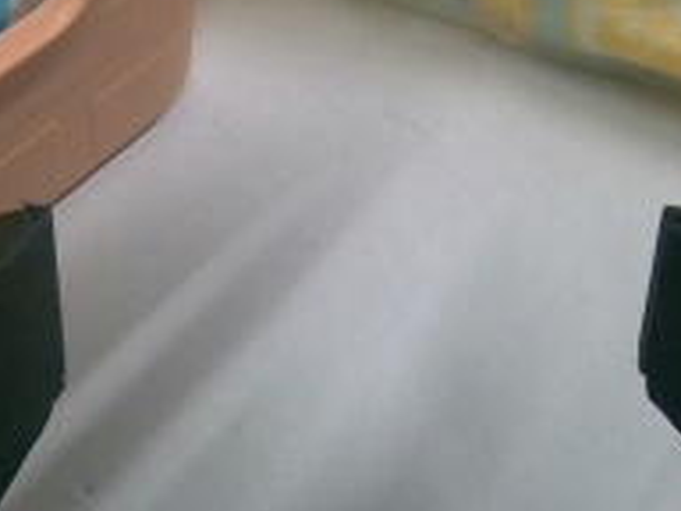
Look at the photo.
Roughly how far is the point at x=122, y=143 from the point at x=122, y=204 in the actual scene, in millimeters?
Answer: That's roughly 14 mm.
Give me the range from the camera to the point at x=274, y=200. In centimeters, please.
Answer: Depth: 17 cm.
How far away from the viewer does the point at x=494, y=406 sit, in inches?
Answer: Depth: 6 in.
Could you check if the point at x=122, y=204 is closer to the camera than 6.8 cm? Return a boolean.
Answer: false
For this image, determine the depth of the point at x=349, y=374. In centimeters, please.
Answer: Its depth is about 15 cm.
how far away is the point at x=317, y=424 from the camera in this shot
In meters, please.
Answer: Estimated at 0.15 m.
